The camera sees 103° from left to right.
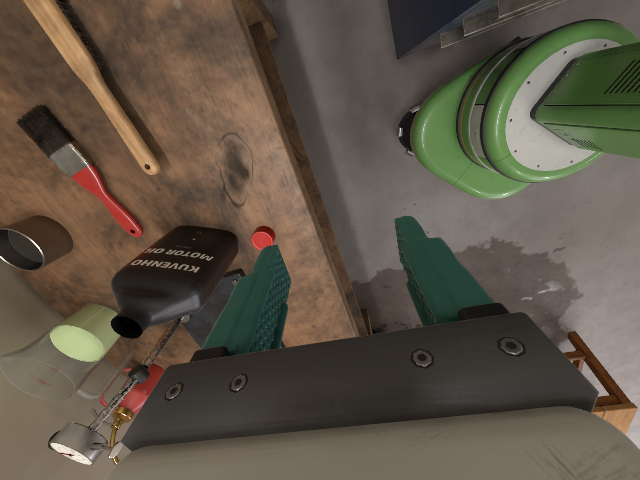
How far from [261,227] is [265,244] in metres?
0.031

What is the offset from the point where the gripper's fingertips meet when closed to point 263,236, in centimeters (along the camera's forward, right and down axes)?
(28.6, -10.8, -1.3)

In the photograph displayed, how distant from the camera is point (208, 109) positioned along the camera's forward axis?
371mm

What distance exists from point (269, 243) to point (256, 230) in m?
0.032

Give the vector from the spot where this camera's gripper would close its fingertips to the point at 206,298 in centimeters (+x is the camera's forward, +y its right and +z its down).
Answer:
(19.6, -16.6, 7.3)

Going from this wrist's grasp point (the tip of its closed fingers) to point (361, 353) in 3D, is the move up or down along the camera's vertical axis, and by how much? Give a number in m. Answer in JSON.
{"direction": "down", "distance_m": 0.020}

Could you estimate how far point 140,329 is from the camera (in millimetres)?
307

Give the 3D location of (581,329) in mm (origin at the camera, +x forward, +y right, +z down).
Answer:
(1684, 1718, 588)

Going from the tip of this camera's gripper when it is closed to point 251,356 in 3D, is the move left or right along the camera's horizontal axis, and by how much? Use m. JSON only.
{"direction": "left", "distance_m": 0.030}

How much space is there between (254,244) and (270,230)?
0.121ft

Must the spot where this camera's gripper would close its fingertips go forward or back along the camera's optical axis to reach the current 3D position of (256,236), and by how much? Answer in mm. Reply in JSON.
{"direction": "forward", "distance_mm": 287}

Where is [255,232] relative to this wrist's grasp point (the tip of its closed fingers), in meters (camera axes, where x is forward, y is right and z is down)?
(0.284, -0.121, -0.020)

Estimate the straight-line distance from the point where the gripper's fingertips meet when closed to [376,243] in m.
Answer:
1.335

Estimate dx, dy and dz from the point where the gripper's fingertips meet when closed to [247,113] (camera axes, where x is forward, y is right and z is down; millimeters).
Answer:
(218, -116, -190)

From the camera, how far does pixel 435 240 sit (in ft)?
0.363

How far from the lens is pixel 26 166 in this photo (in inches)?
16.57

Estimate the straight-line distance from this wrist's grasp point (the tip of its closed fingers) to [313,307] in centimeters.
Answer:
40.7

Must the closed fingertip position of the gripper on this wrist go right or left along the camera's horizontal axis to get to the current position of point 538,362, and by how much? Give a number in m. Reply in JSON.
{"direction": "right", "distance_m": 0.030}

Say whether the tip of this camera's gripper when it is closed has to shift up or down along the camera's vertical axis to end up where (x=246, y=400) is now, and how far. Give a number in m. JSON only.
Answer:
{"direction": "down", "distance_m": 0.029}

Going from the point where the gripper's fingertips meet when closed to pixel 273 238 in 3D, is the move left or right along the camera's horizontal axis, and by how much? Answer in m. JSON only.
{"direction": "left", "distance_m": 0.093}
